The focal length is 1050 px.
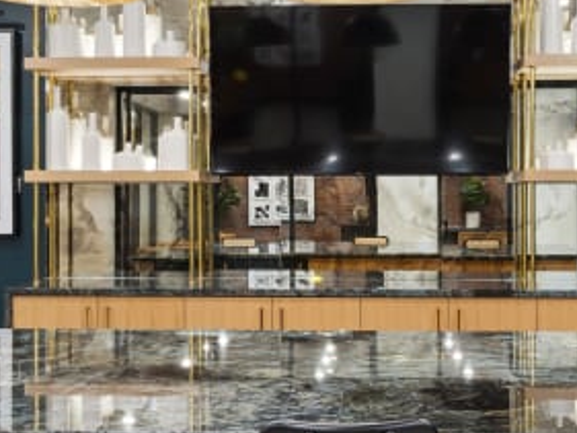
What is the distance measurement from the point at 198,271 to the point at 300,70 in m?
1.26

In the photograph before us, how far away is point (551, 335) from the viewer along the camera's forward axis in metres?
3.31

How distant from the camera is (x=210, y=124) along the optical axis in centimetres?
590

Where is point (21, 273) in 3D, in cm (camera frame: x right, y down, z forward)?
(-155, 34, 620)

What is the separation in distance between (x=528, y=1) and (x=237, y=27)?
62.7 inches

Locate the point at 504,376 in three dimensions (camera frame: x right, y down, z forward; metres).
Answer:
(0.52, 0.39, 2.50)

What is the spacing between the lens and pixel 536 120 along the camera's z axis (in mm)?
5832

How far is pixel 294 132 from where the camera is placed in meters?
5.90

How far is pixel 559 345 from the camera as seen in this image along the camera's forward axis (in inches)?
121

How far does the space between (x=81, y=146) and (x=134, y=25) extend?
66 centimetres

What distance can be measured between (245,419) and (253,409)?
3.8 inches

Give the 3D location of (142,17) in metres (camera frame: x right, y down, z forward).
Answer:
(-0.71, -0.98, 5.27)

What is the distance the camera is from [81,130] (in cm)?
537

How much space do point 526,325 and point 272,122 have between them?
1.92 metres

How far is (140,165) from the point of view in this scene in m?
5.47

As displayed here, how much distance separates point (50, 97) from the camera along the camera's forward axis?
562 centimetres

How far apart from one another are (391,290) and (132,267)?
1.83 m

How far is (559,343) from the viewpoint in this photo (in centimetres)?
313
